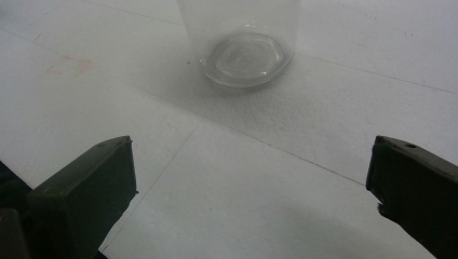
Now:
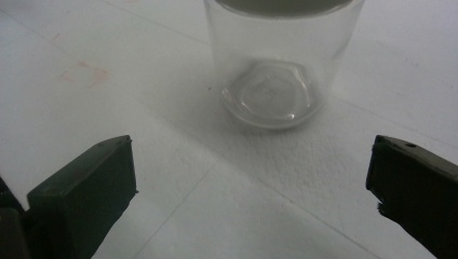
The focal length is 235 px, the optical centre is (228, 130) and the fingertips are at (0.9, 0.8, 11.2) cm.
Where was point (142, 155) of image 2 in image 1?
[131, 127]
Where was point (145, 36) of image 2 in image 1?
[123, 25]
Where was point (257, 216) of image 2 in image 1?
[240, 160]
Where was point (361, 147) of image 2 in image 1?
[328, 93]
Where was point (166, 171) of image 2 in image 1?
[156, 136]
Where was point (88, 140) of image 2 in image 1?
[82, 122]
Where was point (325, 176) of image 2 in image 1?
[298, 120]
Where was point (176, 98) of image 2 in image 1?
[158, 75]
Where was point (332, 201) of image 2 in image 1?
[305, 139]
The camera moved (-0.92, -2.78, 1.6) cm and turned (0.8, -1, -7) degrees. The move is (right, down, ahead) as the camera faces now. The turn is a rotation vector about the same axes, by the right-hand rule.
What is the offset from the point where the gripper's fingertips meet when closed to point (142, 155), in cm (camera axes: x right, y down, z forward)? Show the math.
Match in image 1: (131, 127)
Lens distortion: small
Corrected for the turn = (131, 127) rotated by (-0.8, 1, 7) degrees = (137, 119)
Disparity in y = 119 − 155 = -36 px
Pixels from centre = 119 − 130 = -11 px
Depth = (focal length × move down − pixels from centre × move ahead) ÷ disparity = (235 × (-2.78) − (-11) × 1.6) ÷ (-36) = (-653.3 − (-17.6)) ÷ (-36) = -635.7 ÷ (-36) = 17.7 cm
Right of the camera = (x − centre x) × depth ÷ focal length = (142 − 228) × 17.7 ÷ 235 = -6.5 cm
Down from the camera = (y − centre y) × depth ÷ focal length = (155 − 130) × 17.7 ÷ 235 = 1.9 cm
From the fingertips = (right, down, depth) − fingertips = (-6.5, 1.9, 17.7) − (0.9, 0.8, 11.2) = (-7.4, 1.1, 6.5) cm
Between the fingers? no
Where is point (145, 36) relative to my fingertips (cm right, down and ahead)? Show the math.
Match in image 1: (123, 25)
Lens distortion: small
Corrected for the turn = (123, 25) rotated by (-0.8, 1, 7) degrees = (142, 18)
Disparity in y = 18 − 36 = -18 px
Pixels from centre = 18 − 130 = -112 px
Depth = (focal length × move down − pixels from centre × move ahead) ÷ disparity = (235 × (-2.78) − (-112) × 1.6) ÷ (-18) = (-653.3 − (-179.2)) ÷ (-18) = -474.1 ÷ (-18) = 26.3 cm
Right of the camera = (x − centre x) × depth ÷ focal length = (145 − 228) × 26.3 ÷ 235 = -9.3 cm
Down from the camera = (y − centre y) × depth ÷ focal length = (36 − 130) × 26.3 ÷ 235 = -10.5 cm
From the fingertips = (right, down, depth) − fingertips = (-9.3, -10.5, 26.3) − (0.9, 0.8, 11.2) = (-10.2, -11.3, 15.1) cm
Between the fingers? no
